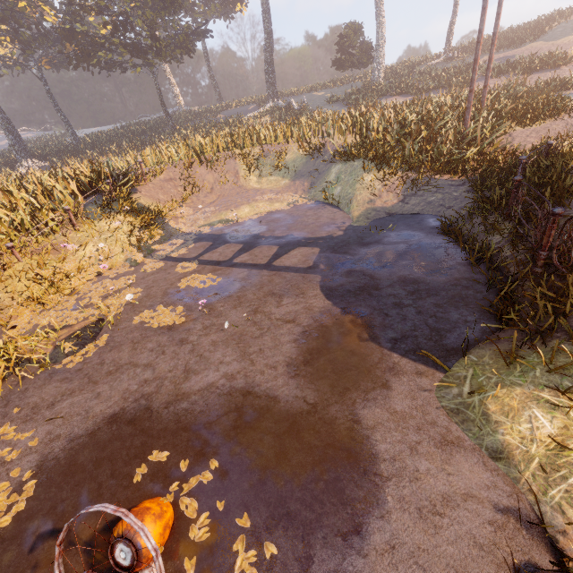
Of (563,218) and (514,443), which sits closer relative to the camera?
(514,443)

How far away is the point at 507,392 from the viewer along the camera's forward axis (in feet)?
10.5

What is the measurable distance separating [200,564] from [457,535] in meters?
2.25

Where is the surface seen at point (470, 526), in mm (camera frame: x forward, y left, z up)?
(2492, -1600, -2091)

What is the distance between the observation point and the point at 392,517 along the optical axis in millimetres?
2633

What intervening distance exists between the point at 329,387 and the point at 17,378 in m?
5.50

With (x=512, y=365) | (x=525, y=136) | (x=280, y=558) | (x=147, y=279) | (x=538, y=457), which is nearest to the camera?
(x=280, y=558)

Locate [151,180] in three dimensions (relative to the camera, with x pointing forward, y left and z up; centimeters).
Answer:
(1273, 599, 471)

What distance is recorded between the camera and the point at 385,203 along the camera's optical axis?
936cm

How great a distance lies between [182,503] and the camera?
299 centimetres

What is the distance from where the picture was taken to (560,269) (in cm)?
440

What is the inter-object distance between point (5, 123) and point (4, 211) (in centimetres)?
3481

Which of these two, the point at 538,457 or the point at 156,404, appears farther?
the point at 156,404

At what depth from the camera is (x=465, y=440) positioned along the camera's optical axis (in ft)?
10.2

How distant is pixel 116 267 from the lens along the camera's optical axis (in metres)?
8.77

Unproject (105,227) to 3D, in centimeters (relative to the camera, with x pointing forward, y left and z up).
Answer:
(943, 597, 193)

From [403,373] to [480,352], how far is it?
3.61ft

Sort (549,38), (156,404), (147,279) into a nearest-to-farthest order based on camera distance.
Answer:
1. (156,404)
2. (147,279)
3. (549,38)

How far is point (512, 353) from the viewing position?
11.3 ft

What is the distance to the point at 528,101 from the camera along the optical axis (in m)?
12.4

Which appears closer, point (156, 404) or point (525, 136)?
point (156, 404)

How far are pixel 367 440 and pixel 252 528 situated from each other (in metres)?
1.47

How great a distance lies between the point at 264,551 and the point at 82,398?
3.56m
